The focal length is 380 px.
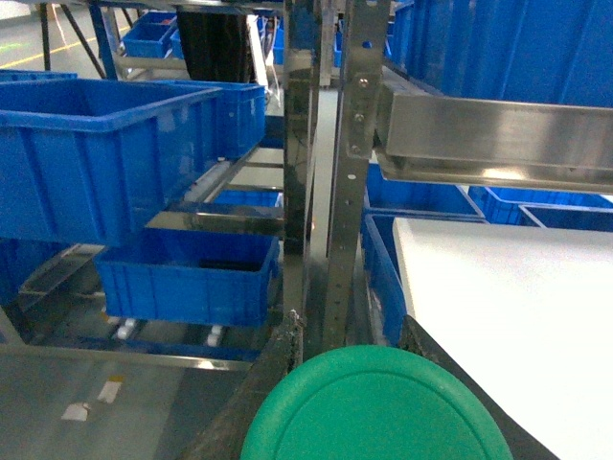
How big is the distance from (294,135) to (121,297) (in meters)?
0.67

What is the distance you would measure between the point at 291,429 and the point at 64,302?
1.19 m

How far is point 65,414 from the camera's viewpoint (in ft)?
3.44

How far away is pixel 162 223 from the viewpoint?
2.200 ft

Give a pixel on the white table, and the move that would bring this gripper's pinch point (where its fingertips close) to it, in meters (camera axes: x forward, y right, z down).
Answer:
(509, 316), offset (0.329, 0.210, 0.065)

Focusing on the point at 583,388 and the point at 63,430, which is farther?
the point at 63,430

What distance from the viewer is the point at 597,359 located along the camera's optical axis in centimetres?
39.0

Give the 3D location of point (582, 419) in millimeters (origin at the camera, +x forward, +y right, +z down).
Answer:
(336, 235, 158)

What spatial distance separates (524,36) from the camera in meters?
0.41

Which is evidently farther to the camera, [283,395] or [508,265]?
[508,265]

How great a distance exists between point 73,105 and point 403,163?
76.9cm

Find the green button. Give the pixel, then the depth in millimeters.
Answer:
(373, 406), 66 millimeters

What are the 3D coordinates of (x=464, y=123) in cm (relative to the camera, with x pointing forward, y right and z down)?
(44.5, 17.4, -13.5)

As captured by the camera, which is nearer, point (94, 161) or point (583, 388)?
point (583, 388)

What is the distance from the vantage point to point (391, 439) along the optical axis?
6.2 cm

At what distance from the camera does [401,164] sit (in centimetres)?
50.9

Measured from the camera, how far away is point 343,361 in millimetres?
76

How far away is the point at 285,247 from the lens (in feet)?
2.28

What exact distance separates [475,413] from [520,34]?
1.555 ft
